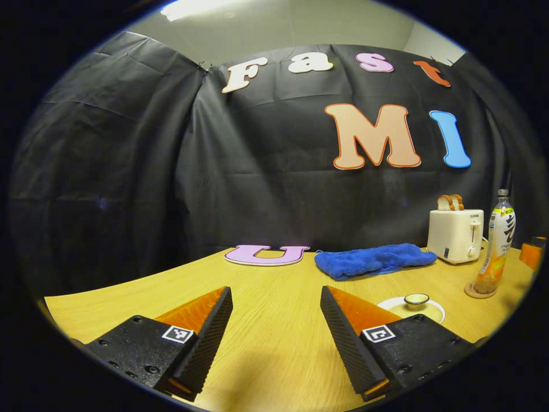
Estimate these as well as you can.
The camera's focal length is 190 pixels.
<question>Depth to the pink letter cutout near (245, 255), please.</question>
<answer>Approx. 67.7 cm.</answer>
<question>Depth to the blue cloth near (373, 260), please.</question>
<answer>Approx. 42.4 cm.</answer>
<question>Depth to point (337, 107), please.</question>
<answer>Approx. 75.5 cm.</answer>
